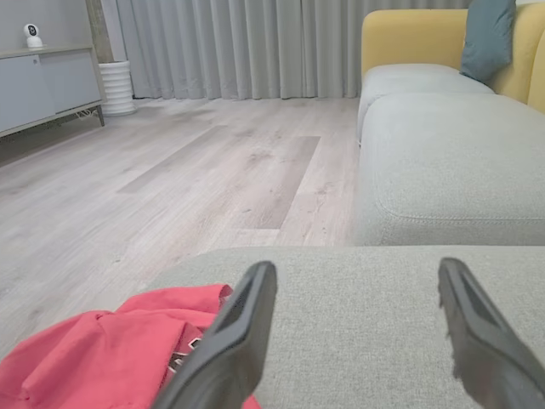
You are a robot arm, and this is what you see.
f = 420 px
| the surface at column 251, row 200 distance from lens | 1624mm |
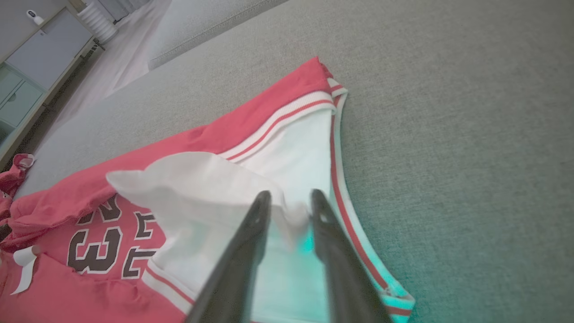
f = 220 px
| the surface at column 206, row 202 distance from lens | 127mm |
